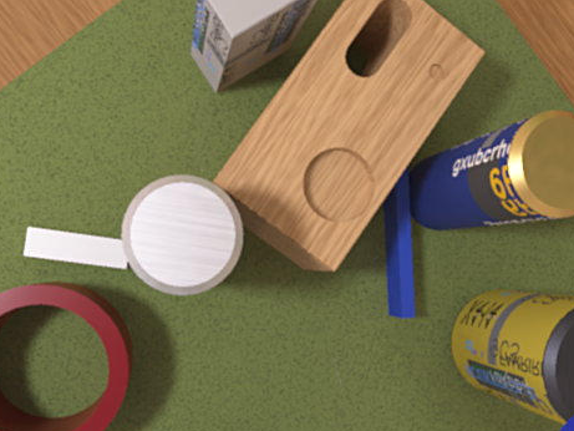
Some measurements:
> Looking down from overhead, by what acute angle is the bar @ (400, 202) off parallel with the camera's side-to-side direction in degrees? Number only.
87
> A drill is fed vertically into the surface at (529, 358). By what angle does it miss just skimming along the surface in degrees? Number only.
0
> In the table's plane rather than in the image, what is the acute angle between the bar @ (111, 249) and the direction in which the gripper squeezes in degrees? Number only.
8
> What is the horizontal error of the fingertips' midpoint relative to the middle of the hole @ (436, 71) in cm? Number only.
20
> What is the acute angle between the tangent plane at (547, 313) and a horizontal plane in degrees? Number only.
90
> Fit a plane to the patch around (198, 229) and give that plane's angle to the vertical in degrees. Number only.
90
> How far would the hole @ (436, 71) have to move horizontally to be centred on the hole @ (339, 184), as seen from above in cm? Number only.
9
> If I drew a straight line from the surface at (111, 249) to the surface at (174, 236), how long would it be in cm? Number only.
13
